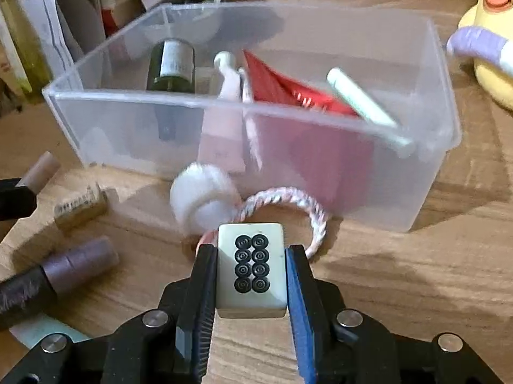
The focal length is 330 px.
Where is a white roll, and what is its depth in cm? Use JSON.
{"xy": [203, 196], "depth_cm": 17.0}
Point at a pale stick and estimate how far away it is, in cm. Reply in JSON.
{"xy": [364, 105], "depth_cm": 23.9}
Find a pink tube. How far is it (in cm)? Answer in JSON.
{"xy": [224, 124], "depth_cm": 16.7}
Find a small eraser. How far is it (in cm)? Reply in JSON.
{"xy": [81, 203], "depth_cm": 21.6}
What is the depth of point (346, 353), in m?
0.069
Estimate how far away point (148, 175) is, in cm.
24.3
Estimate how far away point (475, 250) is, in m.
0.159
